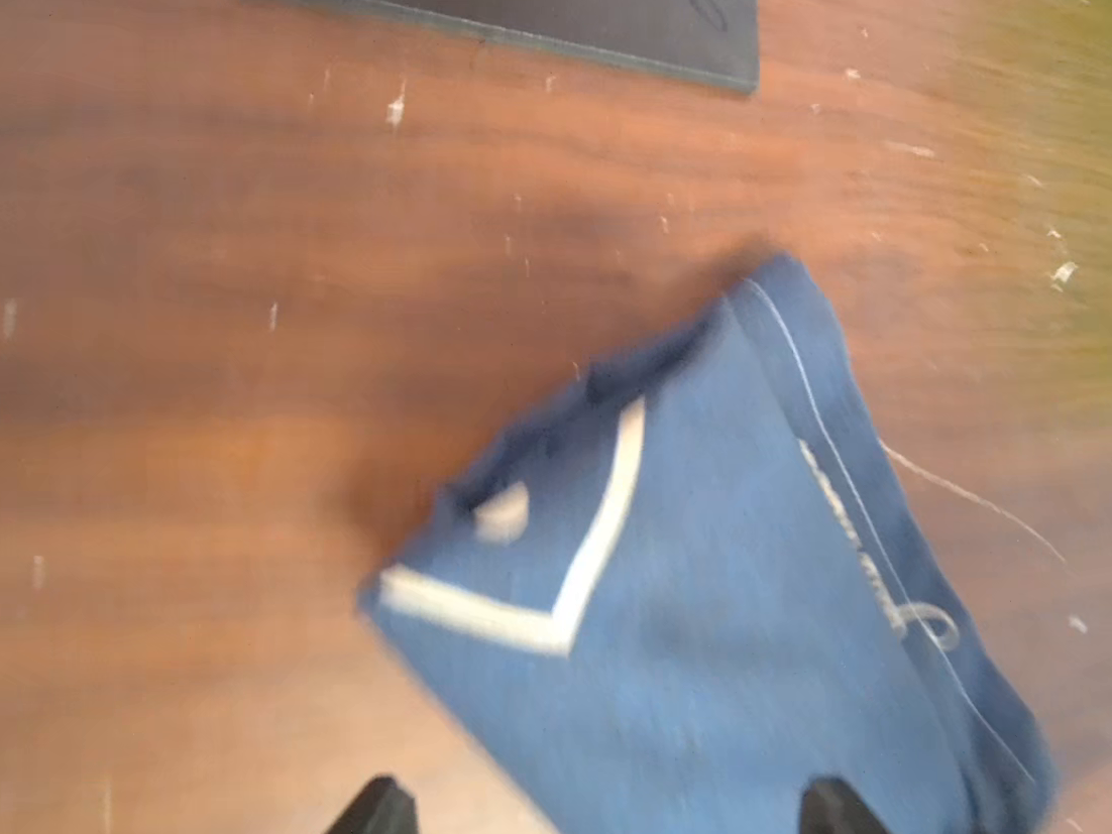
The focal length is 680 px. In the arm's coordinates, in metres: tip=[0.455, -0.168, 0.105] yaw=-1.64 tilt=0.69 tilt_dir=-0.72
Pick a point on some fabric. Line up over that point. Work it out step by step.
Fabric: at (669, 599)
Where the gripper would land: (468, 635)
Offset right in the image: about 0.054 m
Offset up in the image: about 0.001 m
Image right, in the arm's axes = (cos(yaw), sin(yaw)) = (cos(-1.64), sin(-1.64)) = (-0.069, -0.998)
Image up, in the arm's axes = (-sin(yaw), cos(yaw)) = (0.998, -0.069)
Move = offset right * image right + offset up * image up = 0.054 * (-0.069, -0.998) + 0.001 * (0.998, -0.069) = (-0.003, -0.054) m
Goal = tip + move = (0.455, -0.168) + (-0.003, -0.054) = (0.452, -0.222) m
Length of the move = sqrt((-0.003)^2 + (-0.054)^2) = 0.054 m
Already lined up (within 0.02 m)? 0.054 >= 0.02, so no
